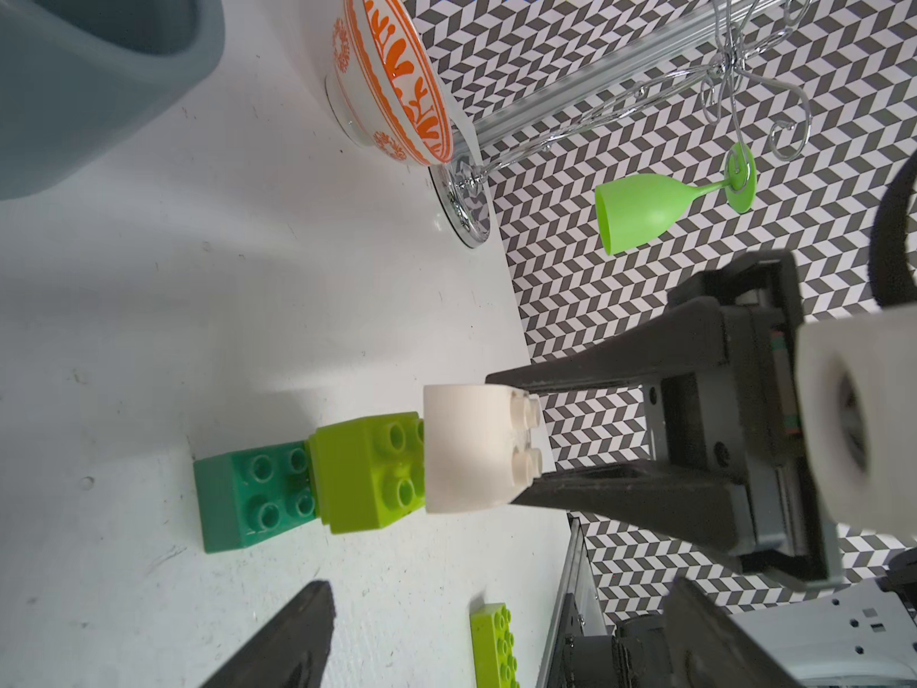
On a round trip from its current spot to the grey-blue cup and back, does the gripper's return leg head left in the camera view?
no
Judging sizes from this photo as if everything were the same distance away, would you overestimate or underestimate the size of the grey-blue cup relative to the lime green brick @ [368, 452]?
overestimate
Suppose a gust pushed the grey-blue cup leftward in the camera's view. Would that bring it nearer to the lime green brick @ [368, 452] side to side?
no
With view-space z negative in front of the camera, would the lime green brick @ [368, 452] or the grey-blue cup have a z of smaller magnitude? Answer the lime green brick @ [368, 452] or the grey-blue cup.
the grey-blue cup
